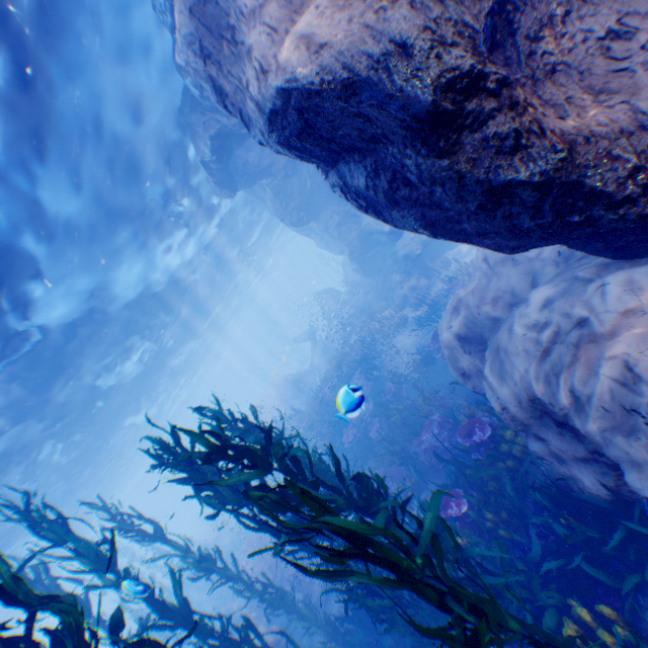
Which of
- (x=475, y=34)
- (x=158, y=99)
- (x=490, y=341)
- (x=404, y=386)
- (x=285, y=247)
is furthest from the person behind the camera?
(x=285, y=247)

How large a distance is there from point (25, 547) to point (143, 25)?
2991cm

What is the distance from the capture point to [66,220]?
9.05m

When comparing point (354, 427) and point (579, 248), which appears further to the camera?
point (354, 427)

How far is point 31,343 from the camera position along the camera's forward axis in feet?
34.9

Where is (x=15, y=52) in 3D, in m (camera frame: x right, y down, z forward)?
(-5.57, -4.91, 5.85)

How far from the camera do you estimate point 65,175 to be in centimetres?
822

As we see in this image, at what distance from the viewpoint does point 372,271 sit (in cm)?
2241

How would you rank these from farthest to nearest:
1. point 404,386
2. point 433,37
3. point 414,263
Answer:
point 414,263, point 404,386, point 433,37

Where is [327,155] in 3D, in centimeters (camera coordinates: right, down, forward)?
(4, -209, 401)

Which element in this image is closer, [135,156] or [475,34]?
[475,34]

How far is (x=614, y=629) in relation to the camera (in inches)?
133

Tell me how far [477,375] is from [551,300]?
3.18 m

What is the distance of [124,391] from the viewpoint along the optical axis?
21.5 meters

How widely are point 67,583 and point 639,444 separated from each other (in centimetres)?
6780

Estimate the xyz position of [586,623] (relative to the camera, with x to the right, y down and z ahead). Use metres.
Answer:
(3.18, 3.62, 3.92)

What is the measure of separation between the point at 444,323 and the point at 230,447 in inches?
224

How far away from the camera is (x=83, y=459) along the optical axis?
2181 cm

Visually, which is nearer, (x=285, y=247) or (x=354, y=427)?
(x=354, y=427)

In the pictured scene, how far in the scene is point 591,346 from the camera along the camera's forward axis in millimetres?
3385

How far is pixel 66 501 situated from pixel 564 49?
33350 mm

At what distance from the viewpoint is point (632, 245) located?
3652 mm

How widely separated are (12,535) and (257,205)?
2538 centimetres
